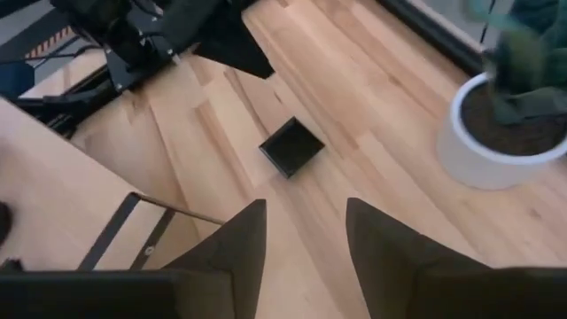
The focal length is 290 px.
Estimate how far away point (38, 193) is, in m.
0.27
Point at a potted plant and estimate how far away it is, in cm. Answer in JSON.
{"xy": [502, 134], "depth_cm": 24.4}
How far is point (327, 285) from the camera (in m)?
0.30
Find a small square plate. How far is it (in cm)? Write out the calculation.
Location: (292, 145)
Endpoints: (272, 163), (309, 130)
Span in pixels = √((309 − 272)² + (163 − 130)²) = 50 px
True span ≈ 6.2 cm
Distance = focal length × true span / span in pixels = 290 × 6.2 / 50 = 36.0 cm
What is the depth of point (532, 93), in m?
0.16
